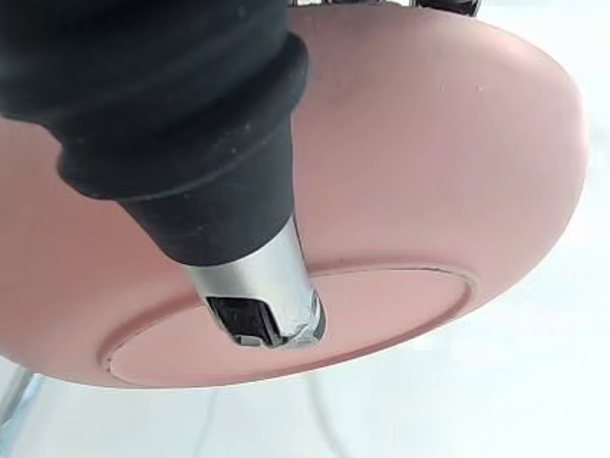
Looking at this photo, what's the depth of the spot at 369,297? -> 7.1 inches
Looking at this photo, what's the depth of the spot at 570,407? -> 17.6 inches
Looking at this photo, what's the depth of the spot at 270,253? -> 3.0 inches
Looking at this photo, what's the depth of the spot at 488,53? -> 3.7 inches
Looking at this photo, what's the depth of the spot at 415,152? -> 3.8 inches
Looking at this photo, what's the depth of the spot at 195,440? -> 15.6 inches
